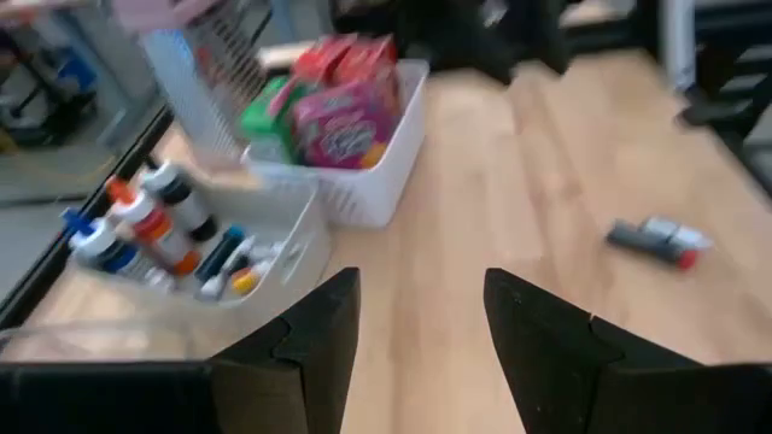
how far do the fingers have to go forward to get to the white basket seen at [360, 192]
No need to be exact. Spell it out. -> twenty-five centimetres
Is the separation between the orange-capped bottle and the tool tip below 69 centimetres? -> yep
Where does the white basket seen at [360, 192] sit, left or right, with respect to the gripper? -> left
